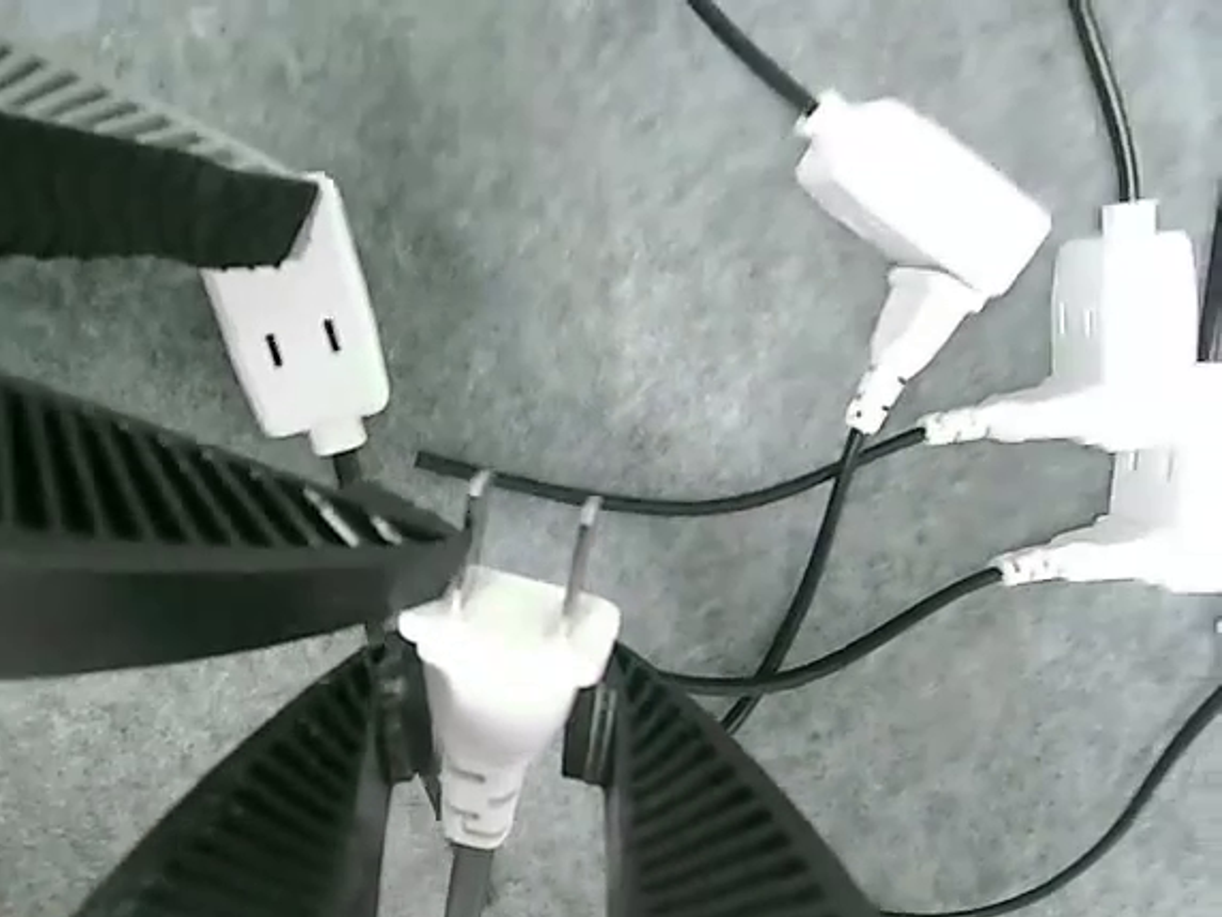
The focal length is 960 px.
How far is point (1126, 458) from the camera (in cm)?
25.4
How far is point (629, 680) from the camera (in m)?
0.119
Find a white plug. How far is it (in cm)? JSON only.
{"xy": [1129, 385], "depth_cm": 22.4}
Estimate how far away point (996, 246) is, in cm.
20.8
